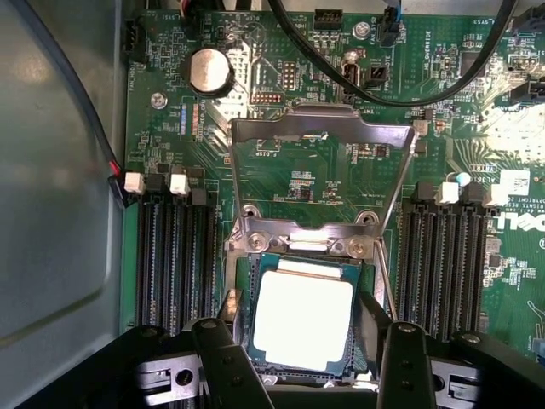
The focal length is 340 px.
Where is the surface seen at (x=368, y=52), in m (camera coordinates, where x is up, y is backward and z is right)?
(0.073, -0.155, 0.045)

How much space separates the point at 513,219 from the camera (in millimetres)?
154

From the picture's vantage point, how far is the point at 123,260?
164mm

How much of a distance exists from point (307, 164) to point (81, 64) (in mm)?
103

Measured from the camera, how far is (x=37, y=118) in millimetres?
110

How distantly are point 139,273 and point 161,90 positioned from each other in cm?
9.0

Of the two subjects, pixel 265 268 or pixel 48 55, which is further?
pixel 265 268

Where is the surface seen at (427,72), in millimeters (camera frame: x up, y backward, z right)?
(63, -154, 72)

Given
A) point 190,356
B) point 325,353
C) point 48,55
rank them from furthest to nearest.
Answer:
point 325,353, point 48,55, point 190,356

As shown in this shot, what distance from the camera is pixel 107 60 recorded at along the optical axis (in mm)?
149

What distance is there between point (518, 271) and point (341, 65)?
12.7 cm

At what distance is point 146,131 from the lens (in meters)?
0.16

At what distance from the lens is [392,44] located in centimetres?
15.3

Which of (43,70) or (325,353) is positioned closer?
(43,70)

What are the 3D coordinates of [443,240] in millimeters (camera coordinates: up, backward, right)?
(-15, -154, 79)

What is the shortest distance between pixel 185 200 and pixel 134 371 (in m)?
0.08

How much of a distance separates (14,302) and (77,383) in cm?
5.0

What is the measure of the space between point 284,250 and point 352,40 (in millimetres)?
103

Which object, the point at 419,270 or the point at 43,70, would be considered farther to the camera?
the point at 419,270

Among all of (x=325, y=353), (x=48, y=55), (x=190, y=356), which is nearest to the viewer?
(x=190, y=356)

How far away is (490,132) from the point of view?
0.503 feet

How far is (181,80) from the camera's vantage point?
16.1cm

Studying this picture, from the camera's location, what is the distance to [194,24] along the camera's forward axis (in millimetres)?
149
